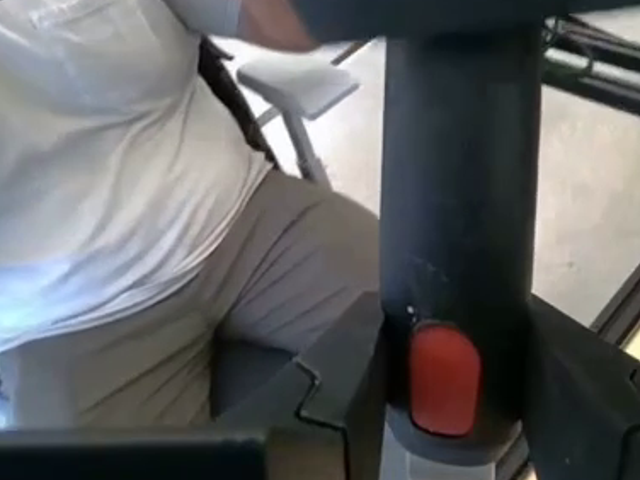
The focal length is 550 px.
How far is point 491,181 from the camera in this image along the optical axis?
0.261 feet

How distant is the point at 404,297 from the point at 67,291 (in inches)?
28.15

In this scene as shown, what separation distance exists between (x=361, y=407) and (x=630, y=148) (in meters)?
1.671

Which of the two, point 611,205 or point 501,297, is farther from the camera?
point 611,205

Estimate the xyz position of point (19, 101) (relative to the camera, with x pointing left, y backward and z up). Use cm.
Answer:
(32.4, -65.3, 15.3)

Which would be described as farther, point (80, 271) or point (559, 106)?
point (559, 106)

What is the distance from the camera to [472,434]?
90 mm

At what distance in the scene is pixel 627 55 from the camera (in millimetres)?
486

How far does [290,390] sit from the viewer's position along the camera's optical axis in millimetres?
68

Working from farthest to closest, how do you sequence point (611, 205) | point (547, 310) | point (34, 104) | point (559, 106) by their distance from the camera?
point (559, 106), point (611, 205), point (34, 104), point (547, 310)

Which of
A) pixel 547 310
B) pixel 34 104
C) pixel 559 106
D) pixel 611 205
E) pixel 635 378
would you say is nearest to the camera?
pixel 635 378

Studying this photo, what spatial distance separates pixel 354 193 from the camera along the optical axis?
5.706 ft

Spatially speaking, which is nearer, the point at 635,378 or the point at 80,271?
the point at 635,378

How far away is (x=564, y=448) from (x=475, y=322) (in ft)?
0.072

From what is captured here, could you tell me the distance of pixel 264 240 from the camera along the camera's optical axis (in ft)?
2.540

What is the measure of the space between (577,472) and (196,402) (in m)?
0.756

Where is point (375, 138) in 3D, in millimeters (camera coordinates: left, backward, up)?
(-192, -1867, 345)

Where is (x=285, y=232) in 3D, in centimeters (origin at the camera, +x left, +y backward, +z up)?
(4.4, -77.2, 1.1)

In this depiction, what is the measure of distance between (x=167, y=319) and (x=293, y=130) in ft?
1.179

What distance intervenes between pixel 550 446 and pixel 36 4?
697 millimetres

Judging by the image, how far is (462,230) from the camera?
0.082m

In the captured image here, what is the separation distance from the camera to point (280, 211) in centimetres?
79.1

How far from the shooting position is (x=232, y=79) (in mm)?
939
